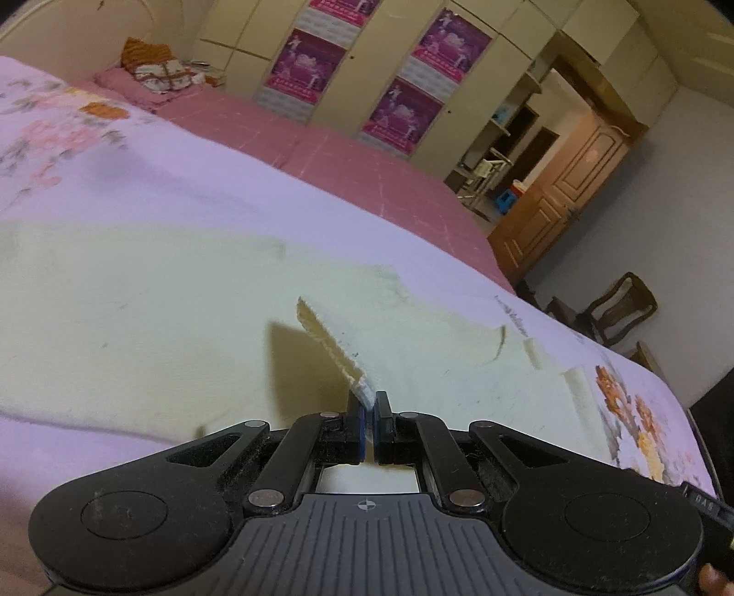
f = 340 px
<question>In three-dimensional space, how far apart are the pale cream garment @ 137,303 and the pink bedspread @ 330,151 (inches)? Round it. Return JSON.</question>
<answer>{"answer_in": 55}</answer>
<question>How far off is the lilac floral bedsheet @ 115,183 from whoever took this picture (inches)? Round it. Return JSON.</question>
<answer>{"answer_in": 6}</answer>
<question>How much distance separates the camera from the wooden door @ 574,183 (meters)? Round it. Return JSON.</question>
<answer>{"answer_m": 2.55}</answer>
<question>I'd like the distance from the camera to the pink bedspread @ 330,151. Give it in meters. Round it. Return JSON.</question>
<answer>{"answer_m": 1.33}</answer>
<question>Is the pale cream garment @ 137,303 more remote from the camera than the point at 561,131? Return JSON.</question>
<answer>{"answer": false}</answer>
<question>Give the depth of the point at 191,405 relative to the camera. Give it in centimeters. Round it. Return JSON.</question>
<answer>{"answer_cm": 12}</answer>
